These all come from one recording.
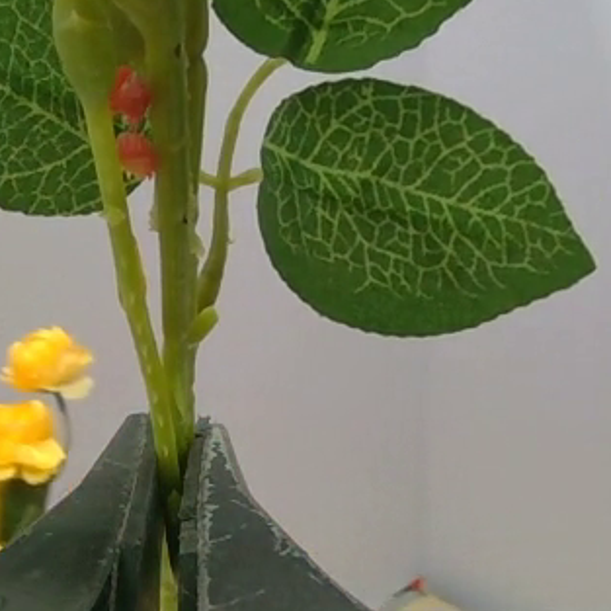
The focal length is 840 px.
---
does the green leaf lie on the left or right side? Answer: right
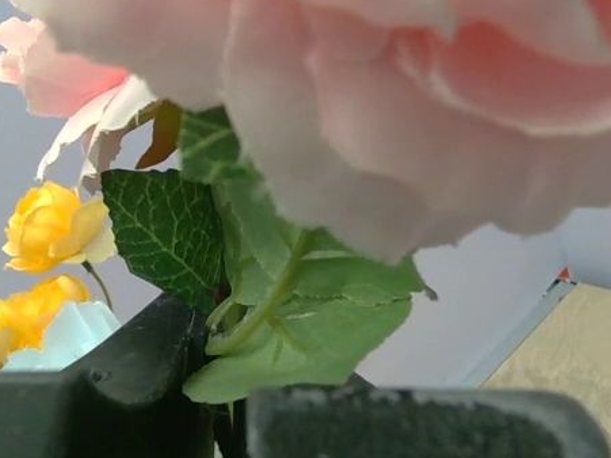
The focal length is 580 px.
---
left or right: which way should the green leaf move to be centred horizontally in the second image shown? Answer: right
